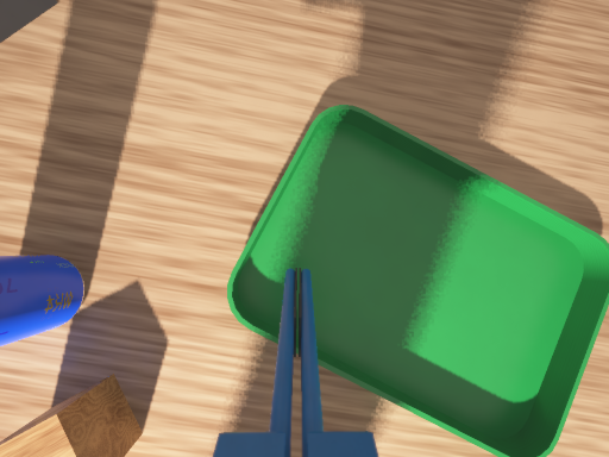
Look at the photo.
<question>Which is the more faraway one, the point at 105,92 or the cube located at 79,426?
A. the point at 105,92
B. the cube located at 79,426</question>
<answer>A</answer>
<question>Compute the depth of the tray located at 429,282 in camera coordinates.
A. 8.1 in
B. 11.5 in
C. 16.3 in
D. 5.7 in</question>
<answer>A</answer>
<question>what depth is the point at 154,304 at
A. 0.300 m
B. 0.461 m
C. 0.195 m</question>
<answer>C</answer>
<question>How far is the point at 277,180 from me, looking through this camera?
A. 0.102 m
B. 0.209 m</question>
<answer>B</answer>
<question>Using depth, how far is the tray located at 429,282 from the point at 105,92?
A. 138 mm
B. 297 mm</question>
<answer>B</answer>
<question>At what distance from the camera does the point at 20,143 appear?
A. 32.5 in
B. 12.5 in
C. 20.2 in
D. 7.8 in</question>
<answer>D</answer>
